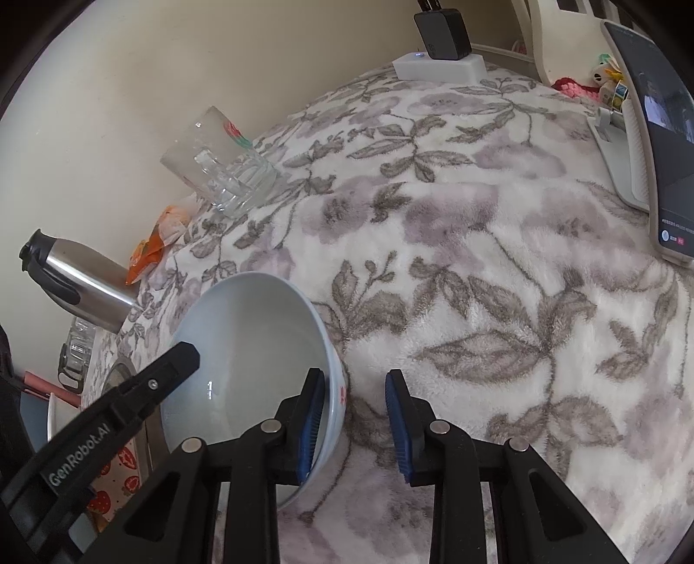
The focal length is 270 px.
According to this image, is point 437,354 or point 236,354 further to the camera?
point 236,354

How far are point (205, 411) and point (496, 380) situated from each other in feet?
0.534

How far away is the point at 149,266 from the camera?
1.157 feet

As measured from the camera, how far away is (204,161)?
0.196m

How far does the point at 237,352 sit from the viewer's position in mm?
152

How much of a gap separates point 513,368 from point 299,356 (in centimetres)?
10.8

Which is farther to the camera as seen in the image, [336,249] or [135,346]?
[135,346]

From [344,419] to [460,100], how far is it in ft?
0.953

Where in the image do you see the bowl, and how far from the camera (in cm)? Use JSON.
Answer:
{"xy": [247, 347], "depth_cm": 15.1}

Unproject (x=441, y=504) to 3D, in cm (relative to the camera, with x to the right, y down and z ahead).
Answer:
(2.1, 4.6, 4.7)

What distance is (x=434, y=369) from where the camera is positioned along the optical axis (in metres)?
0.118

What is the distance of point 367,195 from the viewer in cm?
18.2

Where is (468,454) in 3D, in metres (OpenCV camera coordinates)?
(0.032, 0.041, 0.061)

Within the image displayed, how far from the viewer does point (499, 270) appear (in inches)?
4.75

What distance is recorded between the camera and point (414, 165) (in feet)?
0.576

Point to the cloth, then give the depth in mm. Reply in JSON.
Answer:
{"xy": [477, 260], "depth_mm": 128}

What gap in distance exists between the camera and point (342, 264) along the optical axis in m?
0.168

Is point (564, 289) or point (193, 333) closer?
point (564, 289)

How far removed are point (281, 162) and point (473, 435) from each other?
12.45 inches
